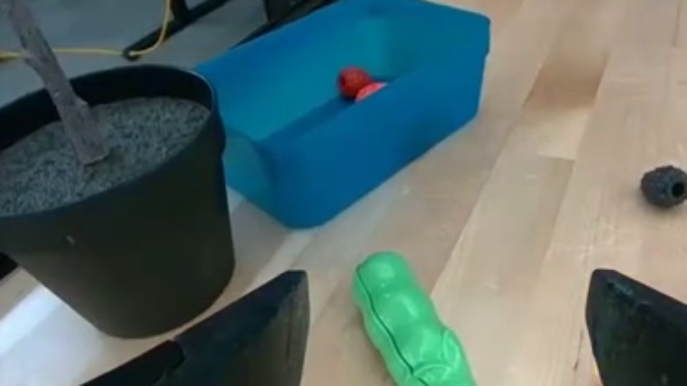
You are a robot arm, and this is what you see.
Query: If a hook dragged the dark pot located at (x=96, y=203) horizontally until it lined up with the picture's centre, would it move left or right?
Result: Right.
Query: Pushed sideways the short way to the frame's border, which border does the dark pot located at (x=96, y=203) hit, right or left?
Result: Left.
